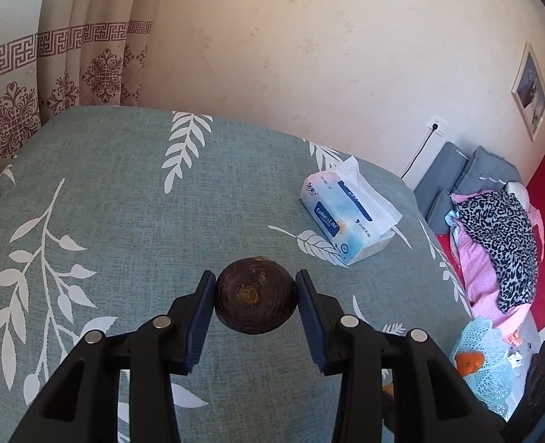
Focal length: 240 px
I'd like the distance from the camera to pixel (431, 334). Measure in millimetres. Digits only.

264

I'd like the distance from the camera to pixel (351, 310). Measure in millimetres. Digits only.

249

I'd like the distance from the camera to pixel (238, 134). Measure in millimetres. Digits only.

361

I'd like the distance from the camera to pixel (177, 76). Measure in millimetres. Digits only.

764

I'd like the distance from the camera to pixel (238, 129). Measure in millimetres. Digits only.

369

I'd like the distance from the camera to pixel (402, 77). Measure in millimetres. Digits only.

893

